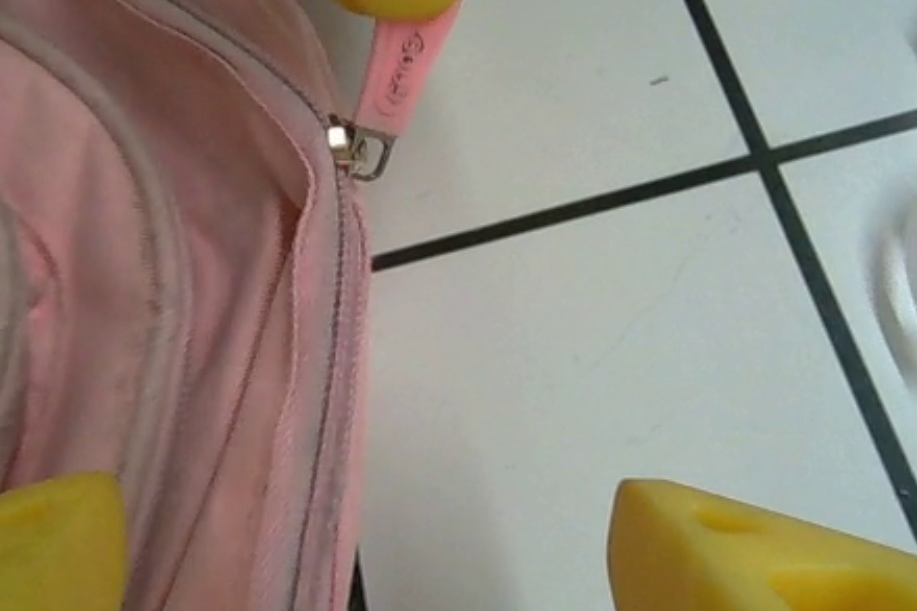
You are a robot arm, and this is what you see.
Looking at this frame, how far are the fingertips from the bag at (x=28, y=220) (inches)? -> 3.8 inches
